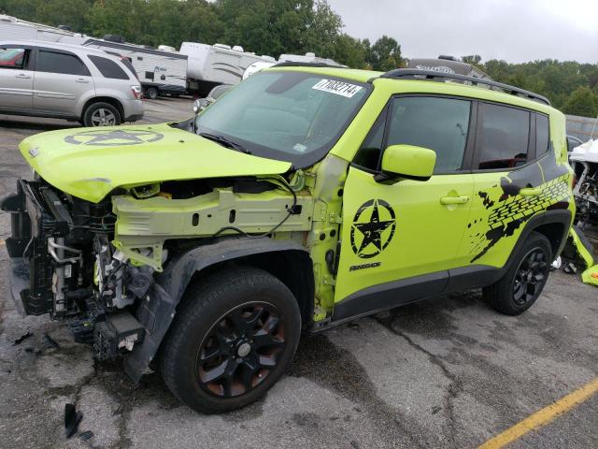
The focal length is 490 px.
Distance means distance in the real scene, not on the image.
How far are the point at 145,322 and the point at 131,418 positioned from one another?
558 mm

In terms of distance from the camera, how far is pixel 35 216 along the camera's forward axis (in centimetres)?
260

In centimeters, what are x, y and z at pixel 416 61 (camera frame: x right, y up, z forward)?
(333, 463, 1389)

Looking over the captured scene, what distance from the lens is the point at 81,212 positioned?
2.38 metres

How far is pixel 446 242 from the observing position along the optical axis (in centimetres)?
345

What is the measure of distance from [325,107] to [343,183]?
1.97ft

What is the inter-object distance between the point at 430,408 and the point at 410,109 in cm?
189

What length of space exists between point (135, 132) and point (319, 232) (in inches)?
54.1

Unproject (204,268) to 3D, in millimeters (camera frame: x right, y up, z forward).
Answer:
(-487, -228, 2516)

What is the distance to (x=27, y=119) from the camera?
12156 millimetres

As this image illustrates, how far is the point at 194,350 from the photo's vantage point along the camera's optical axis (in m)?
2.44

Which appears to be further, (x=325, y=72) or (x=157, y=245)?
(x=325, y=72)

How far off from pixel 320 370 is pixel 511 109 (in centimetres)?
253

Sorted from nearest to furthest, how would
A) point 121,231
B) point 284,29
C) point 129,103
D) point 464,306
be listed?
point 121,231, point 464,306, point 129,103, point 284,29

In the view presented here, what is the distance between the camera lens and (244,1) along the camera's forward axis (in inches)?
2168

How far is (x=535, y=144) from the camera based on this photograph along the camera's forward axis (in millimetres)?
4121

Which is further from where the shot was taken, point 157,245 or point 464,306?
point 464,306

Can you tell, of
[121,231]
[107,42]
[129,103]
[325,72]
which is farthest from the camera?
[107,42]

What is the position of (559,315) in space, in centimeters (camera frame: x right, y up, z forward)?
(258, -90, 486)

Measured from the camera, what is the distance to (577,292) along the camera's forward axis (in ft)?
18.6

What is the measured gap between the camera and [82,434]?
240cm

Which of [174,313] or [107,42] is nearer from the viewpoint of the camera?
[174,313]

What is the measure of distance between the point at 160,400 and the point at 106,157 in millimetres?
1357
